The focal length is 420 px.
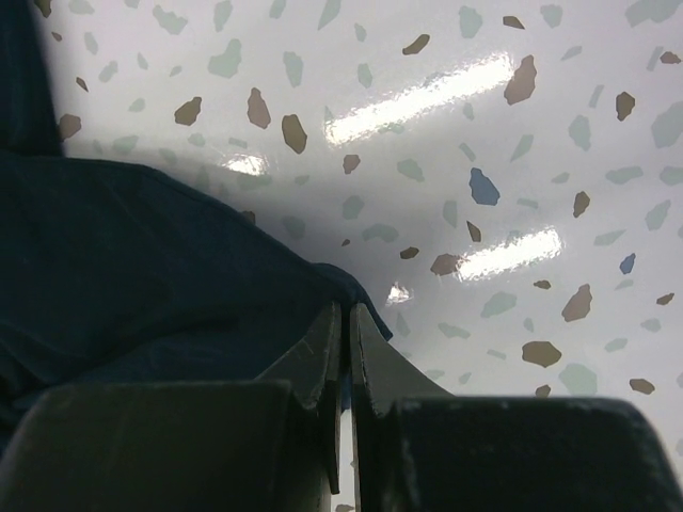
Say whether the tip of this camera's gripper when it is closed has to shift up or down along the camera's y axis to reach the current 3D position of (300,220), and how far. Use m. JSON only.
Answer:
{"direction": "up", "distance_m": 0.042}

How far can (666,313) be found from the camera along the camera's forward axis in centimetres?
22.0

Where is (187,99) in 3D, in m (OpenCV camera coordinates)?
(-0.089, -0.089, 0.227)

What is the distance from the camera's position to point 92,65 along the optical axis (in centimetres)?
23.0

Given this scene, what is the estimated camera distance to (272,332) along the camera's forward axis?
23.2 cm

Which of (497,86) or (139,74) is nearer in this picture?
(497,86)

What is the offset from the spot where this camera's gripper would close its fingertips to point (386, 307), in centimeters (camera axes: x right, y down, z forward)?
(2.3, 0.8, 9.2)

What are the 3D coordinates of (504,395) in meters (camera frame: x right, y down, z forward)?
(0.012, 0.010, 0.033)

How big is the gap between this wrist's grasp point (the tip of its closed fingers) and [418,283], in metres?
0.095

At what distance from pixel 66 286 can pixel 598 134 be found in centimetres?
29.7

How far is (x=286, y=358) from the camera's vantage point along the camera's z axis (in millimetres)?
92

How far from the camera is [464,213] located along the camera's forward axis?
0.727ft

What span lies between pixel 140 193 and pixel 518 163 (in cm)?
20.1

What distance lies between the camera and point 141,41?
0.729 feet

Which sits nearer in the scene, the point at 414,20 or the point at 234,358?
the point at 414,20

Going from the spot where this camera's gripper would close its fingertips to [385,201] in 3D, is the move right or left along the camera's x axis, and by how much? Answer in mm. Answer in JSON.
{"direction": "right", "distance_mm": 21}

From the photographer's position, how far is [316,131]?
22.2cm

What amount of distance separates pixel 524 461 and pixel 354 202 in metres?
0.204

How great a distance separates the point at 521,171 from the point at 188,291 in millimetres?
189

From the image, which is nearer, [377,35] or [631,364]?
[377,35]

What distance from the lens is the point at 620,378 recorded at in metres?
0.232

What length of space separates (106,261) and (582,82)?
0.266 metres

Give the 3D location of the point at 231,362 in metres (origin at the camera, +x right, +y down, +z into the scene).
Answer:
(-0.067, 0.056, 0.235)

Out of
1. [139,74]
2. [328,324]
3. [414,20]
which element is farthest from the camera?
[139,74]

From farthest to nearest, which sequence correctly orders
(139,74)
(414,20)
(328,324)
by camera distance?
(139,74), (414,20), (328,324)

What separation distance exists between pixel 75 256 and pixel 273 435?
0.253 metres

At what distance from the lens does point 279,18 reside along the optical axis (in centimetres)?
20.9
